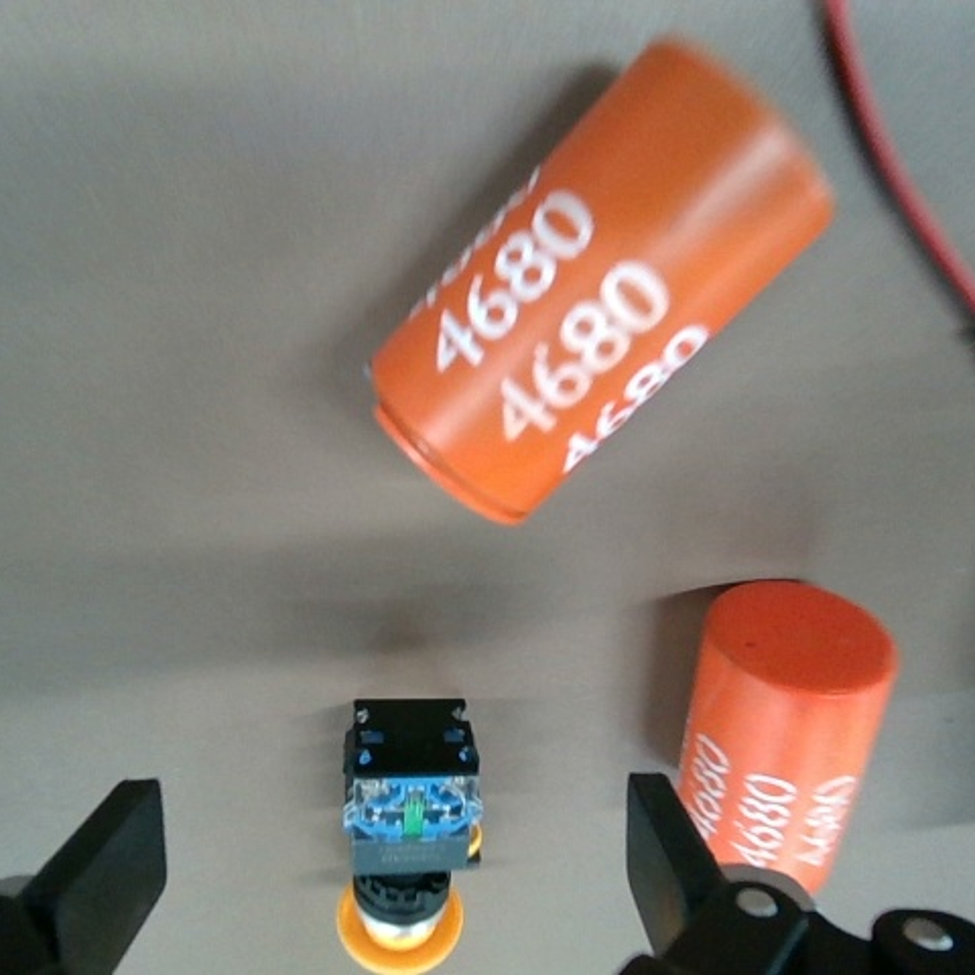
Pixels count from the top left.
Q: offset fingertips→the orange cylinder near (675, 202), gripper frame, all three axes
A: 1.8 inches to the right, 4.4 inches up and 1.1 inches back
